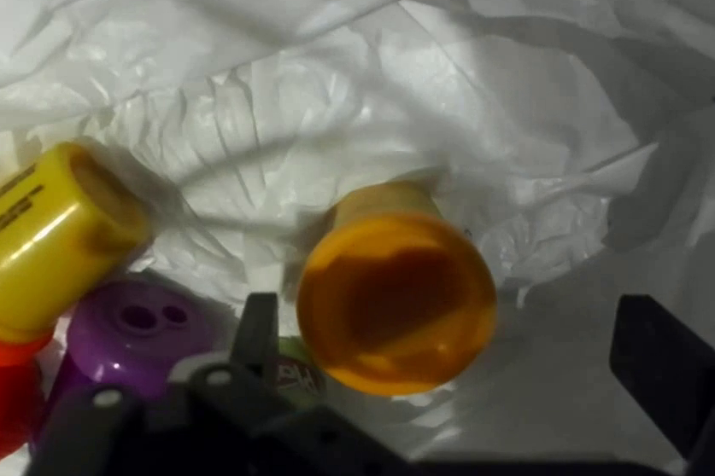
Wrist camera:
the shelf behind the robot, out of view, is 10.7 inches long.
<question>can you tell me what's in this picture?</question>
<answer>a dark gripper is over some colorful plastic containers, including yellow, orange and purple ones, lying on crumpled white plastic.</answer>
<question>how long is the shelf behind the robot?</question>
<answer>the shelf behind the robot is 10.7 inches long.</answer>
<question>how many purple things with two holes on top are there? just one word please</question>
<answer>one</answer>
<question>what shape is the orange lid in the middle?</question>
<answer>round, like a disc</answer>
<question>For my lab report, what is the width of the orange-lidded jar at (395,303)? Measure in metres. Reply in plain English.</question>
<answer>Maybe 0.051 m.</answer>
